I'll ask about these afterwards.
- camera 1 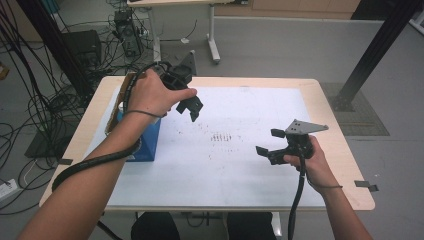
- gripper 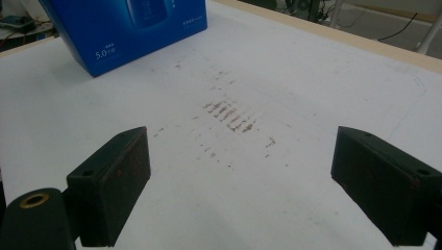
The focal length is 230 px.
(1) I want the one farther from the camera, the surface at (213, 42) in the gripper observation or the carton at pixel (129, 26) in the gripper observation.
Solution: The surface at (213, 42) in the gripper observation is deeper.
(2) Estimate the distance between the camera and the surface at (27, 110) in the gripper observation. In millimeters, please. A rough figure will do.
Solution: 392 mm.
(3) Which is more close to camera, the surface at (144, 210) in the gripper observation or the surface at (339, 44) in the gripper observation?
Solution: I'd say the surface at (144, 210) in the gripper observation.
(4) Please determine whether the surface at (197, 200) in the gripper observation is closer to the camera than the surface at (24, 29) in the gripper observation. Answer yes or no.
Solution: yes
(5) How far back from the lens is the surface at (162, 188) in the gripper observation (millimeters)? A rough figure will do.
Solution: Maybe 268 mm.
